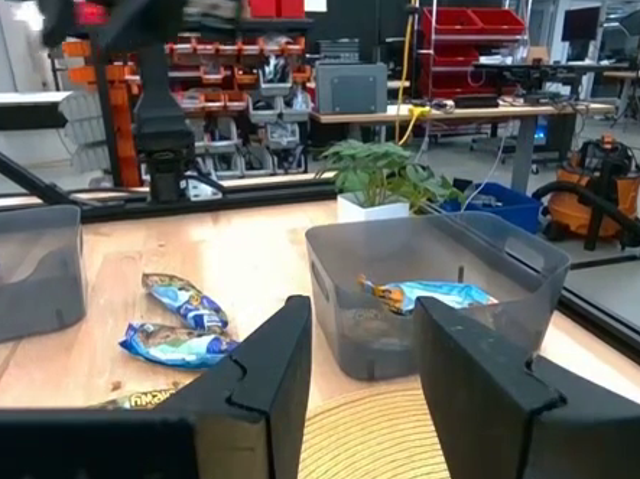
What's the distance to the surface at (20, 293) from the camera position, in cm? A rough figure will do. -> Approx. 40 centimeters.
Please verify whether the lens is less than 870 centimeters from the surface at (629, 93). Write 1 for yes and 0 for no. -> 1
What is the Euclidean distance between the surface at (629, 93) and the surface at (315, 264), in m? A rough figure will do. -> Approx. 6.15 meters.
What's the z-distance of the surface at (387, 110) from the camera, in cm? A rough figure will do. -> Approx. 241 centimeters.
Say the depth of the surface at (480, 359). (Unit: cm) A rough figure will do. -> Approx. 7 centimeters.
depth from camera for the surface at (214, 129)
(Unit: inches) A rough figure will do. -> Approx. 88 inches.
